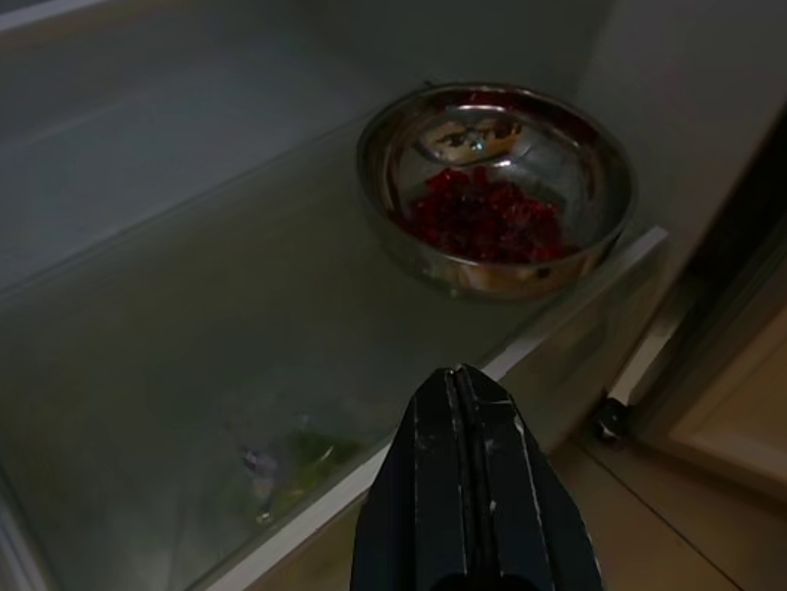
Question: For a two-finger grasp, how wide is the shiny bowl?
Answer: About 16.7 centimetres.

